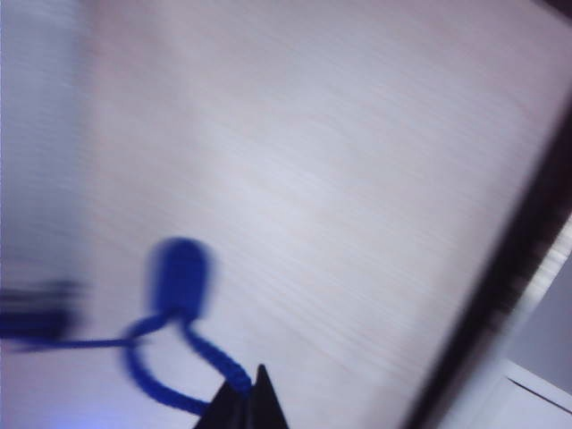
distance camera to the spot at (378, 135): 20.8 centimeters
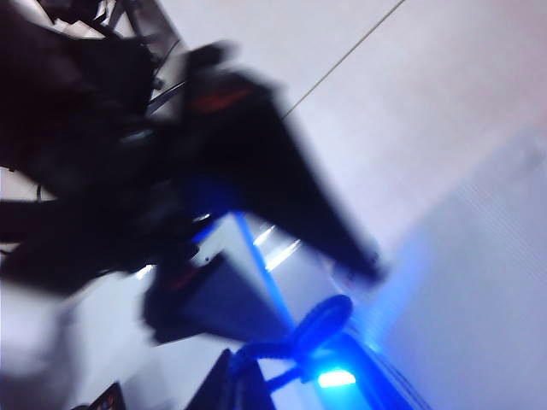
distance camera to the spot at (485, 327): 29.4 centimeters
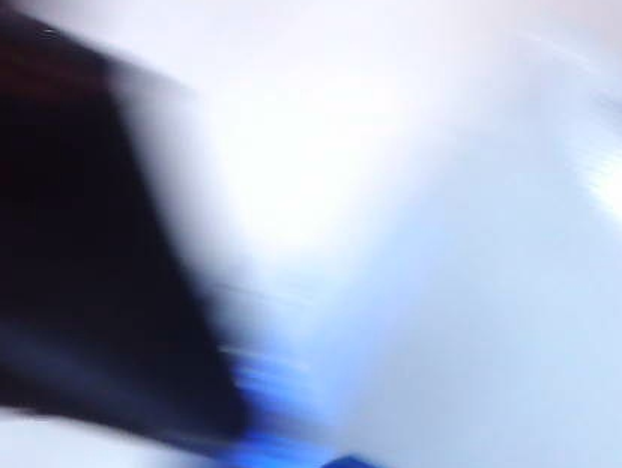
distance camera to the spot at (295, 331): 38.4 centimeters
